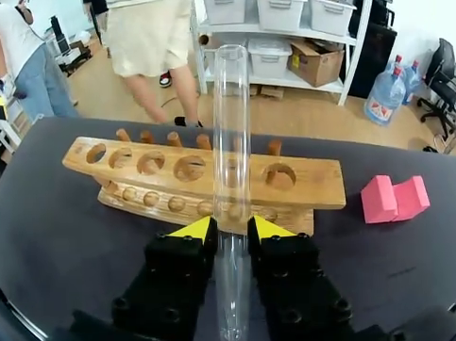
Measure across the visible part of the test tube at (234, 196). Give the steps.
Physical span ≈ 1.9 cm
Opposite edges: (214, 196), (249, 196)
Span in the image = 249 - 214 = 35 px
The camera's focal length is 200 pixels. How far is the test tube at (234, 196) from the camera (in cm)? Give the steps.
Depth = focal length * physical span / span in the image = 200 * 1.9 / 35 = 10.9 cm
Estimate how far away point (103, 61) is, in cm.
238.0
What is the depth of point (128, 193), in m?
0.194
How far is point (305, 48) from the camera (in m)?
1.151
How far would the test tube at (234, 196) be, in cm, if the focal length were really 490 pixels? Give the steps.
Depth = focal length * physical span / span in the image = 490 * 1.9 / 35 = 26.6 cm
